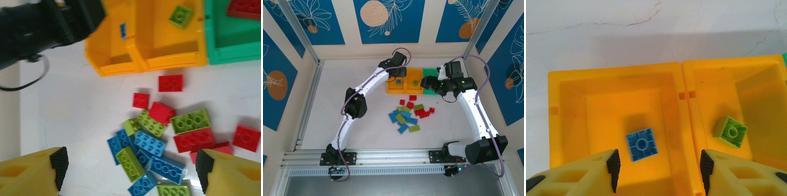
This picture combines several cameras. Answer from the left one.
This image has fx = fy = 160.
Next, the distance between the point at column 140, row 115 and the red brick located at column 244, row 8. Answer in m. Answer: 0.256 m.
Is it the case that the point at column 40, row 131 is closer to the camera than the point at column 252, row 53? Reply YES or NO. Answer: NO.
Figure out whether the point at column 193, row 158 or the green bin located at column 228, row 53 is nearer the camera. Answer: The green bin located at column 228, row 53.
